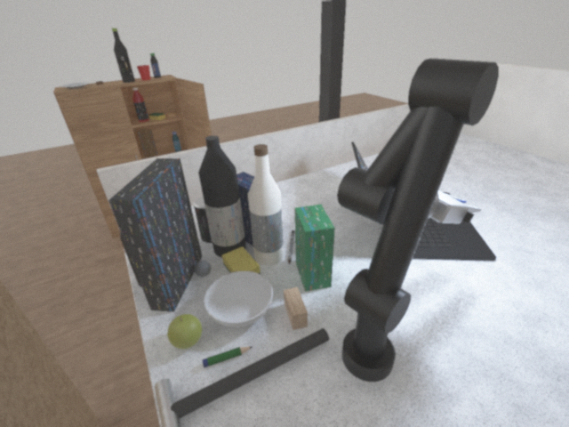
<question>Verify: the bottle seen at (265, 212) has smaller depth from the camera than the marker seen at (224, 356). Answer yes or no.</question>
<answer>no</answer>
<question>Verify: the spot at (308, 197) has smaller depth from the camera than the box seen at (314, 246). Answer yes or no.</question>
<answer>no</answer>
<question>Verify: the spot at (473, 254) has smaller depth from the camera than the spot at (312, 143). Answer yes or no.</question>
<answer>yes</answer>
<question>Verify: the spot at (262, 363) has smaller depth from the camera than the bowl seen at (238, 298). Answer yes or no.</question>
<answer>yes</answer>
